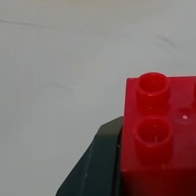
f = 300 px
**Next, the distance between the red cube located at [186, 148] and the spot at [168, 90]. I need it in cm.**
~1.6 cm

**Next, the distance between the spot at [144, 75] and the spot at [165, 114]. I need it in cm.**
~1.2 cm

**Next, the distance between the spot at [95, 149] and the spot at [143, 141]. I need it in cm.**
~1.3 cm

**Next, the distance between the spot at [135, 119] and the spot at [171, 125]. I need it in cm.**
~0.9 cm

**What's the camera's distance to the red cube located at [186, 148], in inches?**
~2.5 in

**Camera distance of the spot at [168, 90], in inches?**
~2.9 in

